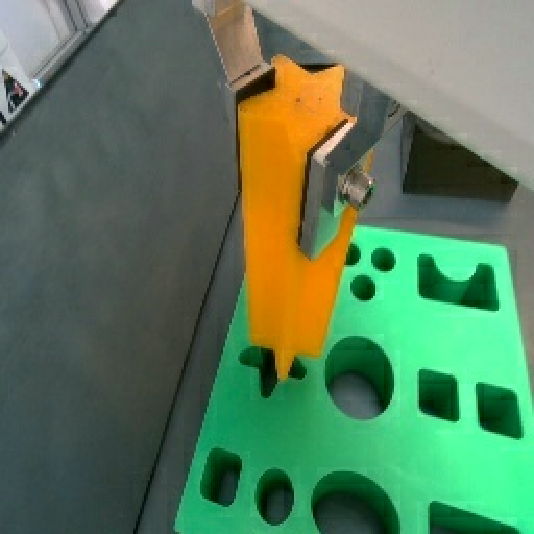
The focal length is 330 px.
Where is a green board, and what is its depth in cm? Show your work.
Position in the image: (428, 326)
Opposite edges: (215, 380), (526, 380)
Size in the image = 526 - 215 = 311 px
True size ≈ 23.2 cm
Distance = focal length × true size / size in the image = 330 × 23.2 / 311 = 24.6 cm
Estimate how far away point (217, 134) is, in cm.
43.7
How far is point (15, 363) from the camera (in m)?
0.240
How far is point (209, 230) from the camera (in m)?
0.390
